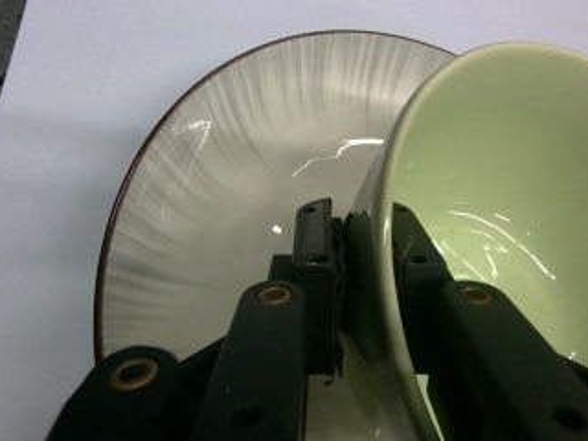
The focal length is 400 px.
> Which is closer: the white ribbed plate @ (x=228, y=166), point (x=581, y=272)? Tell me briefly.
The white ribbed plate @ (x=228, y=166), by the look of it.
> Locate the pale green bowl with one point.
(x=559, y=201)
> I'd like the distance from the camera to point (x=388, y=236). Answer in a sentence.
Its depth is about 8.0 centimeters.
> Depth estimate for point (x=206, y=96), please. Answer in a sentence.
Its depth is about 11.7 centimeters.
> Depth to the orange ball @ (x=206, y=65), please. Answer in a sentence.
No orange ball in view, so I can't say.
